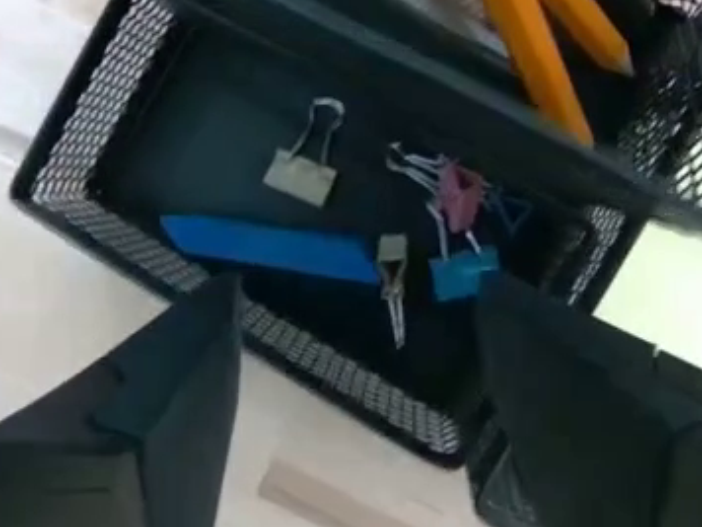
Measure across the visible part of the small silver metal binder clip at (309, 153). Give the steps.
Real size ≈ 2.5 cm
Opposite edges: (292, 196), (332, 100)
Size in the image = √((332 - 292)² + (196 - 100)²) = 104 px
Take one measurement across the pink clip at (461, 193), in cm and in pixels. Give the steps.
Real size ≈ 1.5 cm
Opposite edges: (461, 166), (461, 231)
Size in the image = 231 - 166 = 65 px
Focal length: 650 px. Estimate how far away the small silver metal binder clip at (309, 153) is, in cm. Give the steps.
Depth = focal length × real size / size in the image = 650 × 2.5 / 104 = 15.6 cm
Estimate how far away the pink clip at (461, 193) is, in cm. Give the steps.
Depth = focal length × real size / size in the image = 650 × 1.5 / 65 = 15.0 cm
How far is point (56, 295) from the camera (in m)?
0.168
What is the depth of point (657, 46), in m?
0.142
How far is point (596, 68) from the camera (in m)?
0.141
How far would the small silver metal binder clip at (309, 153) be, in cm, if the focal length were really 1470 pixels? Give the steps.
Depth = focal length × real size / size in the image = 1470 × 2.5 / 104 = 35.3 cm
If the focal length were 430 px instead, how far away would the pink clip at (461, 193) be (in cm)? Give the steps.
Depth = focal length × real size / size in the image = 430 × 1.5 / 65 = 9.9 cm
